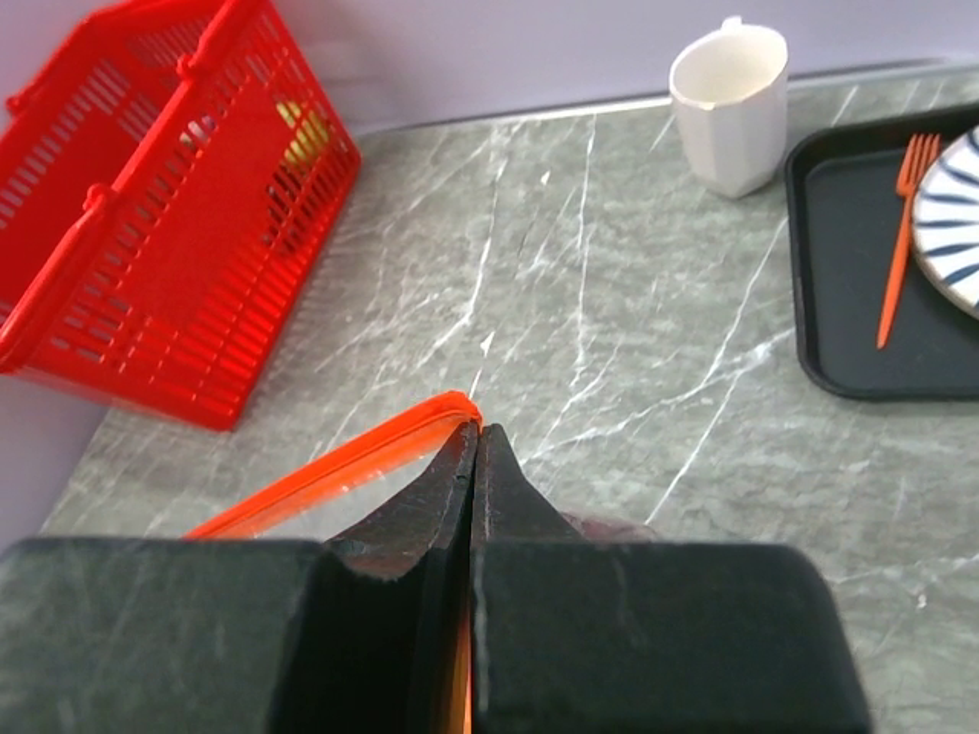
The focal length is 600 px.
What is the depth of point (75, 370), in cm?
47.3
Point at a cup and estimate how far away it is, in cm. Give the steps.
Location: (728, 77)
Edge pixels: (673, 107), (787, 107)
Apparent span = 787 - 673 = 114 px
Physical span ≈ 8.2 cm
Distance from the camera = focal length · physical span / apparent span = 600 · 8.2 / 114 = 43.2 cm
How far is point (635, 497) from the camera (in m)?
0.435
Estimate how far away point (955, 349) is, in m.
0.393
